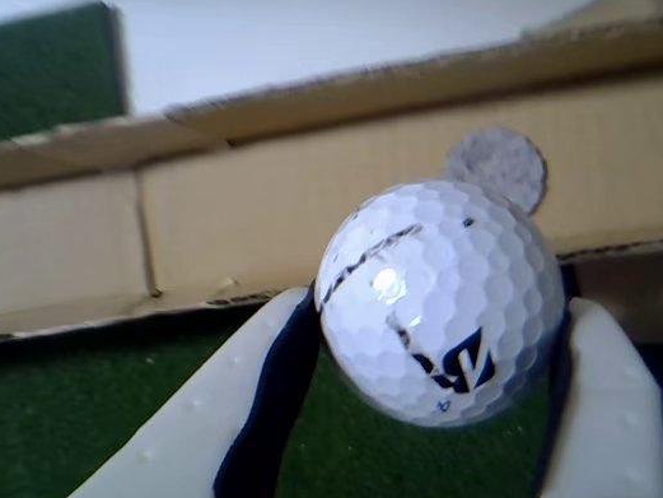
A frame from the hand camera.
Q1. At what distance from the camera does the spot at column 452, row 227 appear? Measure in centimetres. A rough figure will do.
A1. Roughly 9 centimetres.

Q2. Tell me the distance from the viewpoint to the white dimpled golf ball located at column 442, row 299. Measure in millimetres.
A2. Roughly 85 millimetres.

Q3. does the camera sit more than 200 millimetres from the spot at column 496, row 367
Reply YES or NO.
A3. NO.

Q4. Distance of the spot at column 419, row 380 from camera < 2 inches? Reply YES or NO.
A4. NO.

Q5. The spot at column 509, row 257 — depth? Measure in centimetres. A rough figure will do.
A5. Roughly 9 centimetres.

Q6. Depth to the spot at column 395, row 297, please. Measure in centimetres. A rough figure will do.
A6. Roughly 9 centimetres.

